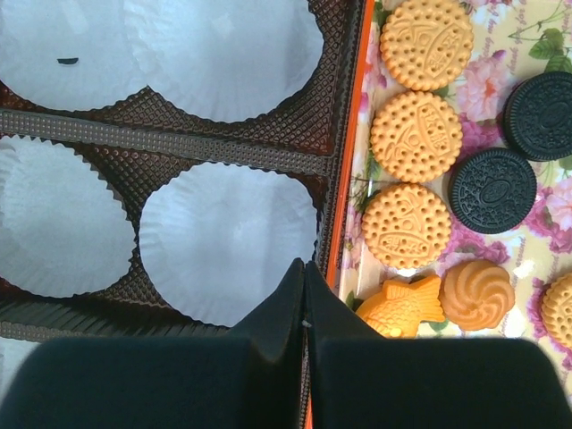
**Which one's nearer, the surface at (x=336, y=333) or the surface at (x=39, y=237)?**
the surface at (x=336, y=333)

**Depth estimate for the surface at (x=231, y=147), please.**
179 millimeters

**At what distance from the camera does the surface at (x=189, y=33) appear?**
210 millimeters

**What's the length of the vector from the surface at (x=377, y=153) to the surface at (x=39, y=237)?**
205 millimeters

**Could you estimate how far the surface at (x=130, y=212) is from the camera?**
229 millimeters

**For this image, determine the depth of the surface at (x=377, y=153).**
204 millimeters

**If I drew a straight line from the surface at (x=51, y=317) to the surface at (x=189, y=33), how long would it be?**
169 millimeters

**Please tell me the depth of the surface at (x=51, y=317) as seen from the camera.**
212 millimeters

